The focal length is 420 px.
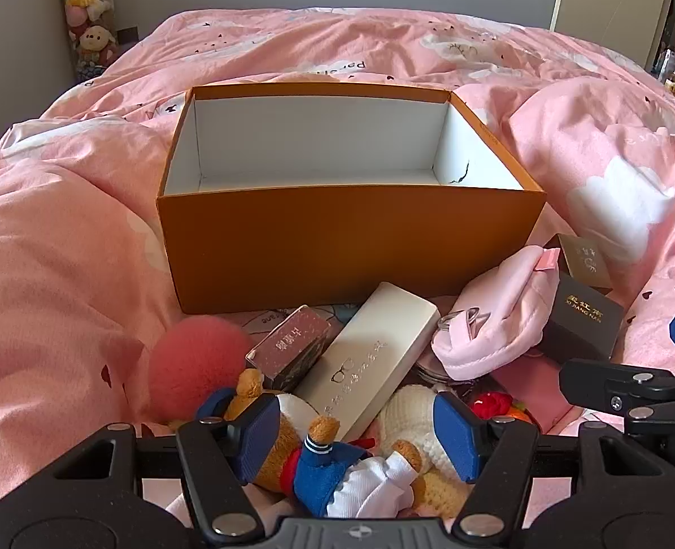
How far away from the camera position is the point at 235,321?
33.1 centimetres

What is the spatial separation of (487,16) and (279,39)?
167.5 centimetres

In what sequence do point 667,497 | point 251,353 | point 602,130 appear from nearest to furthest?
1. point 667,497
2. point 251,353
3. point 602,130

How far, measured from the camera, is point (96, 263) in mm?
288

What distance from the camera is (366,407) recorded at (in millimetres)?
275

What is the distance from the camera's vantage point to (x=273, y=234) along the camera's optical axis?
0.290 m

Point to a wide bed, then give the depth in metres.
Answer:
(611, 162), 0.391 metres

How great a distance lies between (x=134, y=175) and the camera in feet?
1.334

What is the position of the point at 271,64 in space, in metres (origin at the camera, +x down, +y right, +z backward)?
(-0.413, -0.132, -0.751)

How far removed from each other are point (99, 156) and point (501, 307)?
0.419 meters

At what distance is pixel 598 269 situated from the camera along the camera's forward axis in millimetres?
359

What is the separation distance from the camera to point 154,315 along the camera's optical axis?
32.7cm

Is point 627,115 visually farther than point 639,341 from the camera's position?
Yes

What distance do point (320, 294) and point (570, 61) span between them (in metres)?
1.211

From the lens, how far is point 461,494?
0.217m

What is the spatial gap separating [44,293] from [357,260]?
0.736 ft

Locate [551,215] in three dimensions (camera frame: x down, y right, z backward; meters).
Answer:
(-0.069, 0.237, -0.425)

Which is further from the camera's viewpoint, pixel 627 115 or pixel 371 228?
pixel 627 115
